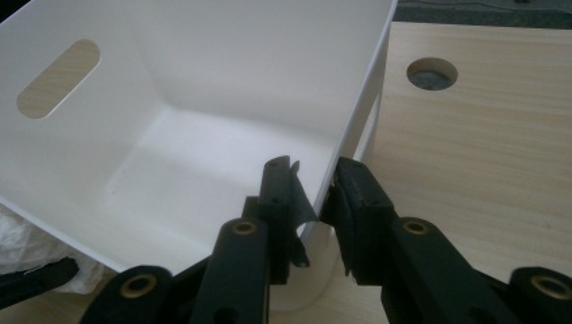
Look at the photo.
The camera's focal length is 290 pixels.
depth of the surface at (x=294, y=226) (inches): 3.1
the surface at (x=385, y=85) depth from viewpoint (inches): 12.0
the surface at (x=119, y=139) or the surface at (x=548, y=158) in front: surface at (x=548, y=158)
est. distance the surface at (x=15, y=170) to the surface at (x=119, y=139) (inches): 3.2
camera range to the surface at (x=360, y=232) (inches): 2.8
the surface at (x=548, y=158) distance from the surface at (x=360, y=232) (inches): 10.1
